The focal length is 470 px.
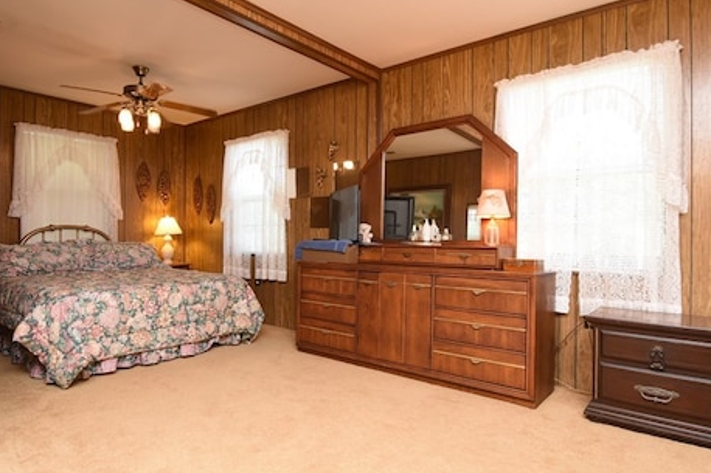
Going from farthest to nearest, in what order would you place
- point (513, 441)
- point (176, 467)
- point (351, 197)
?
1. point (351, 197)
2. point (513, 441)
3. point (176, 467)

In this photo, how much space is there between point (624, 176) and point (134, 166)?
5198 millimetres

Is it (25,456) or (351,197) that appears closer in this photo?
(25,456)

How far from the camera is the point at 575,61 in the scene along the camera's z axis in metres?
3.33

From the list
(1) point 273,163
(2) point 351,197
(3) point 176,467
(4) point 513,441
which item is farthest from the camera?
(1) point 273,163

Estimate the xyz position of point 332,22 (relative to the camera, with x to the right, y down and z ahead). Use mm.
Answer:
(-172, -1531, 3359)

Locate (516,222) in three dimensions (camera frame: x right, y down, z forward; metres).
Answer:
(1.15, -0.10, 3.54)

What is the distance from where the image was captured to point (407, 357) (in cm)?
341

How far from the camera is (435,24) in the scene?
11.2ft

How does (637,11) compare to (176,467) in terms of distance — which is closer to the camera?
(176,467)

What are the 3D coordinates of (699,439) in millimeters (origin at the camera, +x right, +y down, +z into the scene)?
(1671, 997, 2465)

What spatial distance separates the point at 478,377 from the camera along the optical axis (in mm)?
3101

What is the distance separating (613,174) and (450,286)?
1.24m

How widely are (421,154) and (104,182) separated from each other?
3.79 metres

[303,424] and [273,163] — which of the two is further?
[273,163]

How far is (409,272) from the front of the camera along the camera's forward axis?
3.45 metres

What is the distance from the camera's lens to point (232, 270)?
5637 mm

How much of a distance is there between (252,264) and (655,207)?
3.95 m

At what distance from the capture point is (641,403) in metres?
2.65

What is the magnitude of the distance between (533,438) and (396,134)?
253 centimetres

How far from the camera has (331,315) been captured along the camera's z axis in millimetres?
3907

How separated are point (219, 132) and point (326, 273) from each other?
2965mm

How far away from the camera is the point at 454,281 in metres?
3.22
